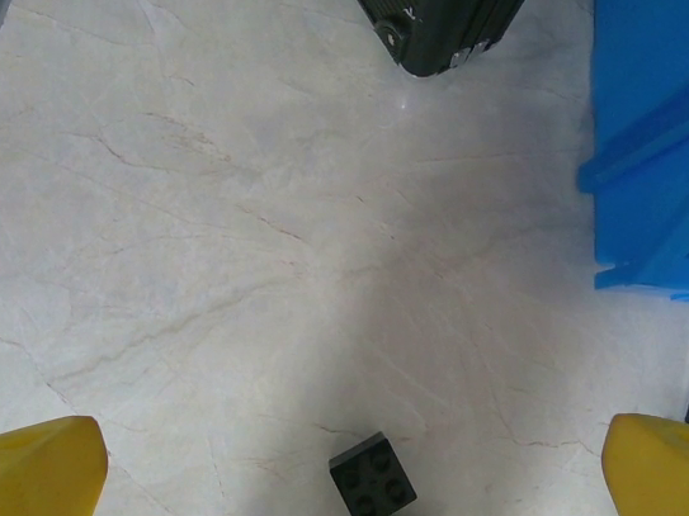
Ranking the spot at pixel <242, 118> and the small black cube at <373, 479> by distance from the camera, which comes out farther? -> the spot at pixel <242, 118>
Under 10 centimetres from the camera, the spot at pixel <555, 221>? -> no
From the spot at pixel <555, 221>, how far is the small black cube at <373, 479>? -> about 0.171 metres
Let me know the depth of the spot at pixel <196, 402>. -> about 0.254 metres
